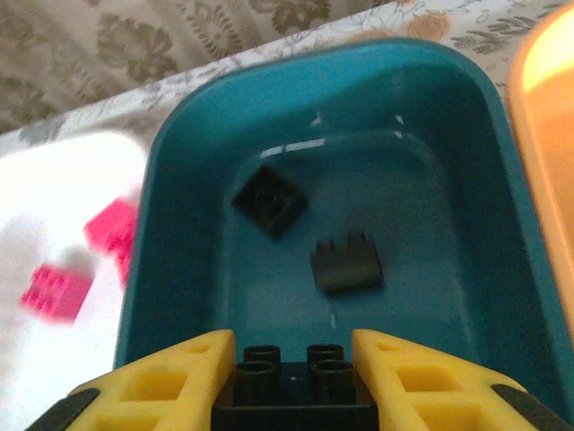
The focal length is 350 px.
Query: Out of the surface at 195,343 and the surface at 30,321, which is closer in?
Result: The surface at 195,343.
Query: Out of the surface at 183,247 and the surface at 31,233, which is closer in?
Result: The surface at 183,247.
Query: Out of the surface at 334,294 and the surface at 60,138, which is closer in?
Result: The surface at 334,294.
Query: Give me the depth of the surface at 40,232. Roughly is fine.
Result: Close to 264 mm.
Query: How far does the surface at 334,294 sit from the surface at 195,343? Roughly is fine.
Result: It comes to 120 mm.
